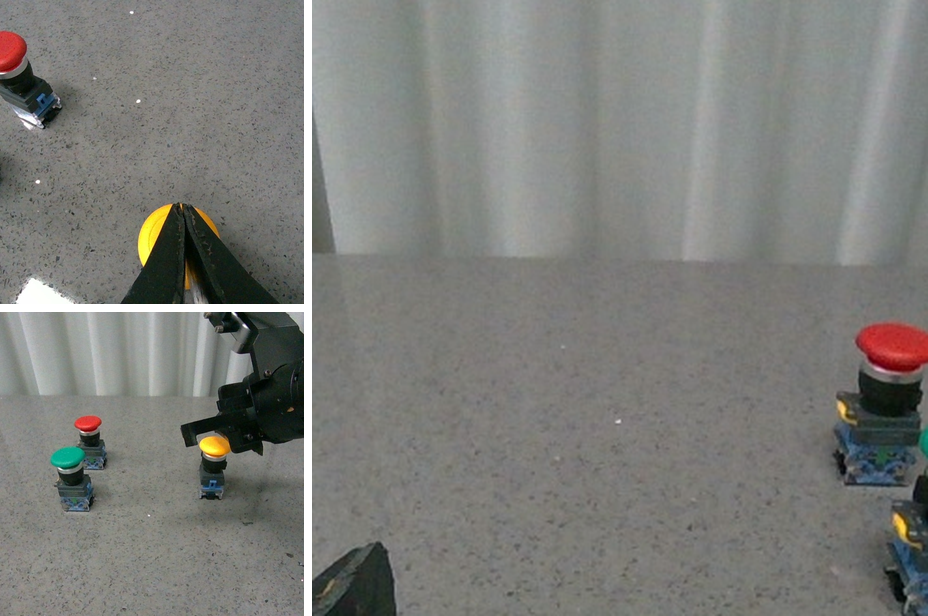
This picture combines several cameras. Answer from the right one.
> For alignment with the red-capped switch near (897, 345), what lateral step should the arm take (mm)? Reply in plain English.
About 126 mm right.
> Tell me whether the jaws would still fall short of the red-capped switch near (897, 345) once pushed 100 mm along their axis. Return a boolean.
true
